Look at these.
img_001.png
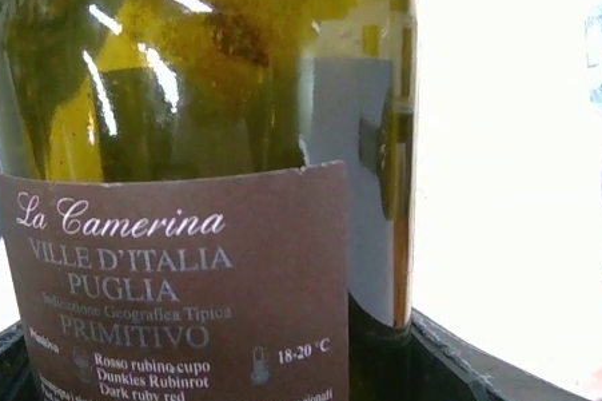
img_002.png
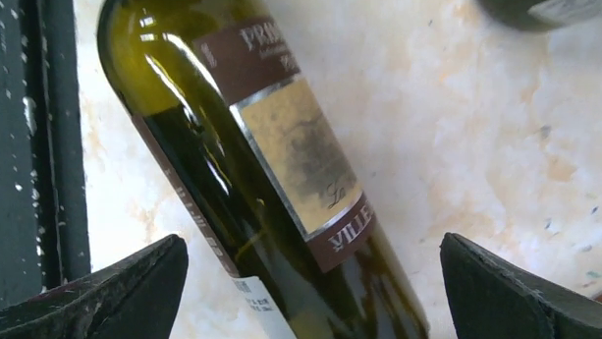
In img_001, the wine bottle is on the left.
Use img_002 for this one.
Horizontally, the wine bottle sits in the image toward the left.
